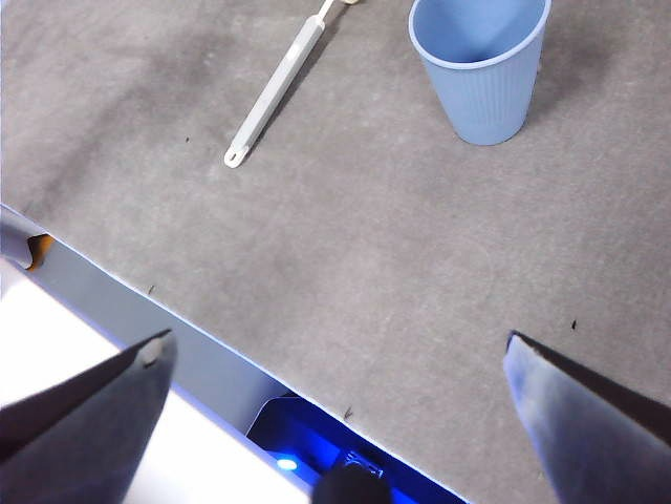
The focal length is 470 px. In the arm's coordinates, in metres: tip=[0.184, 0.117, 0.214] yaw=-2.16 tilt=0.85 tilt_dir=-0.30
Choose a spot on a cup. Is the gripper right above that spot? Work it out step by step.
Cup: pixel (482, 69)
Where the gripper would land: (435, 416)
Gap right in the image: about 0.053 m
Gap up in the image: about 0.176 m
Image right, in the arm's axes = (cos(yaw), sin(yaw)) = (cos(-2.16), sin(-2.16)) = (-0.556, -0.831)
Image up, in the arm's axes = (-sin(yaw), cos(yaw)) = (0.831, -0.556)
Move = gap right * image right + gap up * image up = 0.053 * (-0.556, -0.831) + 0.176 * (0.831, -0.556) = (0.117, -0.142) m
Target = tip + move = (0.184, 0.117) + (0.117, -0.142) = (0.301, -0.025) m
Distance to move = sqrt(0.117^2 + (-0.142)^2) = 0.184 m
Lined up (within 0.02 m)? 0.184 >= 0.02, so no
